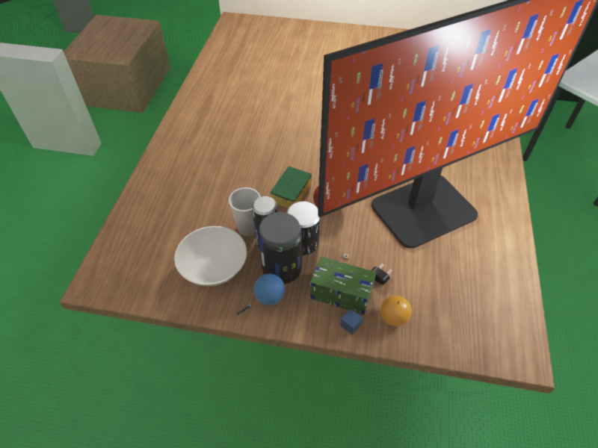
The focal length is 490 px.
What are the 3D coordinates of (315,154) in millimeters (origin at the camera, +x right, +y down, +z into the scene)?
(44, -190, 1340)

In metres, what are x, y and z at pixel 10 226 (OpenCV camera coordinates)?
(-1.266, 0.011, 2.164)

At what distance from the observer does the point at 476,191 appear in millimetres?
1251

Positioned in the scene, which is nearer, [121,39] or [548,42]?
[548,42]

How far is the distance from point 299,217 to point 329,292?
0.172 meters

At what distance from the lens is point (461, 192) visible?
1249 mm

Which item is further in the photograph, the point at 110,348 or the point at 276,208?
the point at 110,348

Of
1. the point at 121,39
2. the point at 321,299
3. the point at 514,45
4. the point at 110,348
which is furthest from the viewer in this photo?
the point at 121,39

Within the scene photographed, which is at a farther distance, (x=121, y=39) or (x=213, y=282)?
(x=121, y=39)

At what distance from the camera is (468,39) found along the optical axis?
841 mm

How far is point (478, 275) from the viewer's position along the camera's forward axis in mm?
1091

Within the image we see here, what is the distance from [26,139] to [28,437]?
5.068 feet

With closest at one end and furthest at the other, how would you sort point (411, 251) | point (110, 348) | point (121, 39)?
point (411, 251) < point (110, 348) < point (121, 39)

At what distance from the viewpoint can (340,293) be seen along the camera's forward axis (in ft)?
3.277

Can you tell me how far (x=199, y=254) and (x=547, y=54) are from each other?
84.2 cm

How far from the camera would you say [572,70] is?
2099 mm

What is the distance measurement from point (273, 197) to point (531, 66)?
627 mm

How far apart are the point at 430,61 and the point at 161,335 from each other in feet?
4.655

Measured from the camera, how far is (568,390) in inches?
66.85

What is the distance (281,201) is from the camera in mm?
1208

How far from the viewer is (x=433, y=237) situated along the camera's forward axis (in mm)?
1148

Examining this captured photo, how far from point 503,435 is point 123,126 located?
87.35 inches

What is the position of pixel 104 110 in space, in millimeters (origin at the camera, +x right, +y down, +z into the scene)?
(-1056, -618, 2672)
